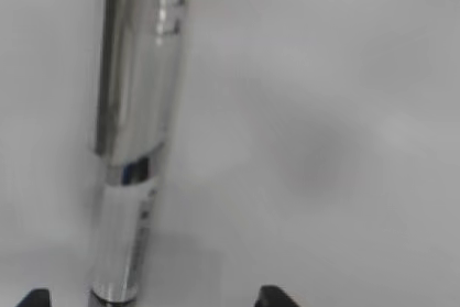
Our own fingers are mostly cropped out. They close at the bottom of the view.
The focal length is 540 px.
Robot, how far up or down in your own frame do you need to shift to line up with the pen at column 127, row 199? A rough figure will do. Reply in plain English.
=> Viewed through the wrist-mounted camera, the pen at column 127, row 199 is displaced vertically from the gripper's boresight by 0.02 m up.
